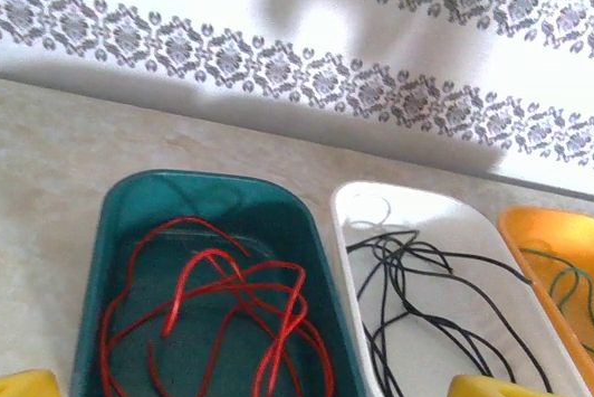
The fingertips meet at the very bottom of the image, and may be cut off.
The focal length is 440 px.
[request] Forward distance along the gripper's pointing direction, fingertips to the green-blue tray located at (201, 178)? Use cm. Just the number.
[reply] 27.9
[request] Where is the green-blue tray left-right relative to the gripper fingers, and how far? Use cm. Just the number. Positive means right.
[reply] -4.3
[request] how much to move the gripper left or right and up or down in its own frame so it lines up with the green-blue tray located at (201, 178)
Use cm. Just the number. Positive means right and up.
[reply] -4.3, -4.6
